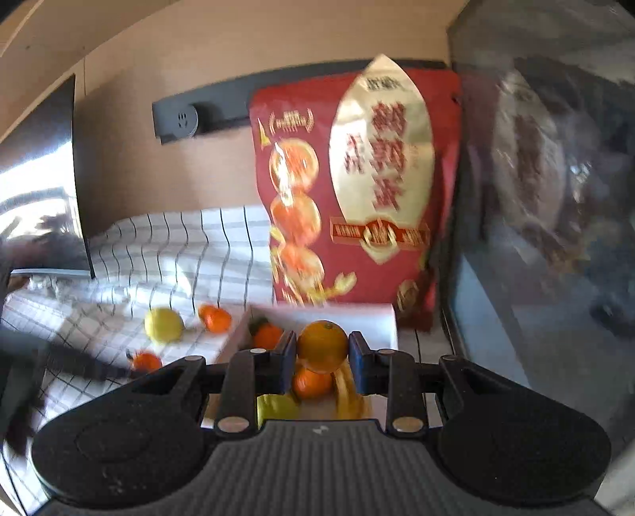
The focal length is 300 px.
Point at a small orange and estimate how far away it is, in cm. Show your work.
Position in the image: (322, 343)
Endpoints: (309, 369), (336, 324)
Size in the image = √((336 - 309)² + (369 - 324)²) = 52 px
Real size ≈ 2.4 cm
Distance from the camera = focal length × real size / size in the image = 300 × 2.4 / 52 = 13.8 cm
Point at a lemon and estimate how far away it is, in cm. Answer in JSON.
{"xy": [164, 325], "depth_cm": 39.9}
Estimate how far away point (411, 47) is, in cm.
31.6
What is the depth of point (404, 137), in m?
0.295
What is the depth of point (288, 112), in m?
0.337
